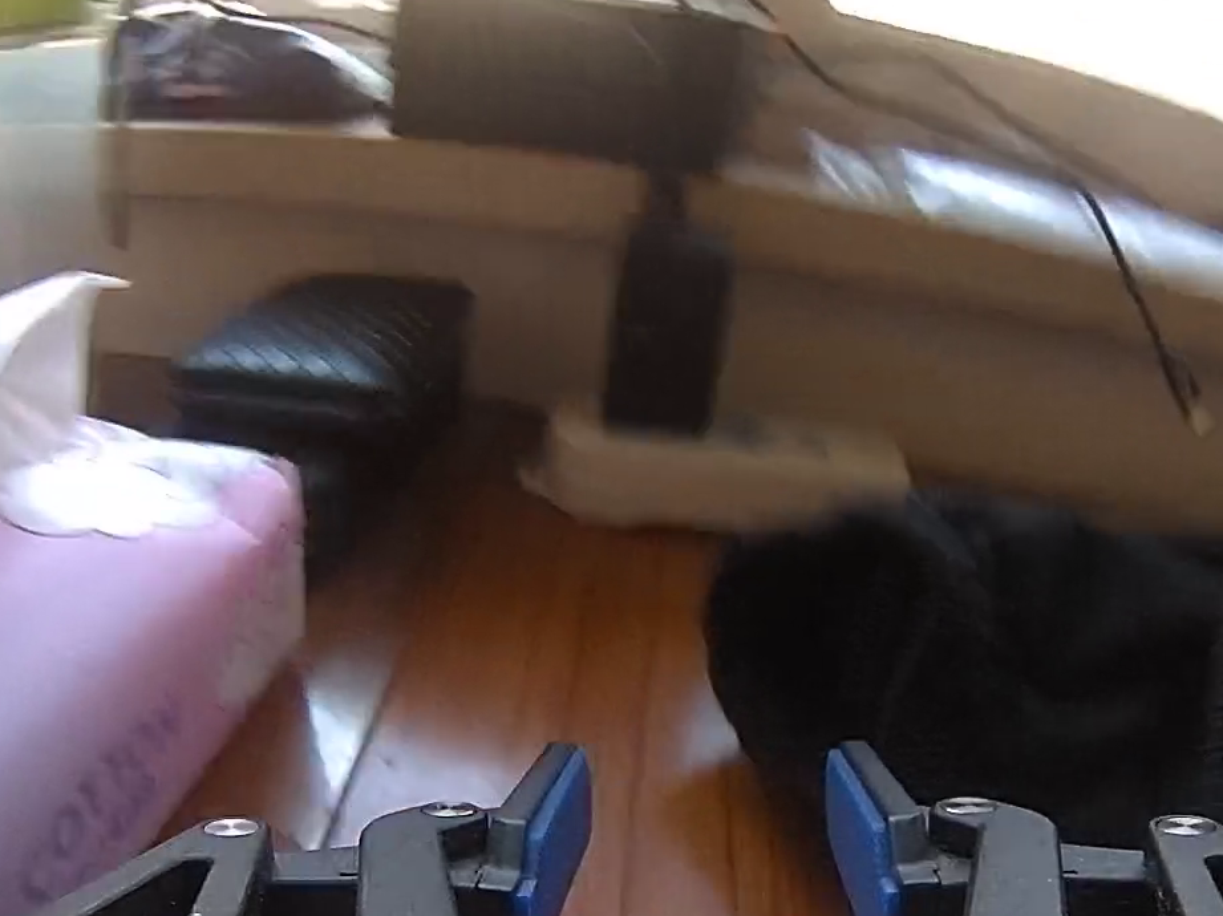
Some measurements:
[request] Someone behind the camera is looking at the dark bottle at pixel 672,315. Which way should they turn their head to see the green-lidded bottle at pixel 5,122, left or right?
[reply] left
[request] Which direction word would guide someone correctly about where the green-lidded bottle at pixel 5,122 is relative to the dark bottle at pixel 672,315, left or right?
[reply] left
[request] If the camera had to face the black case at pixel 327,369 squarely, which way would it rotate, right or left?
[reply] left
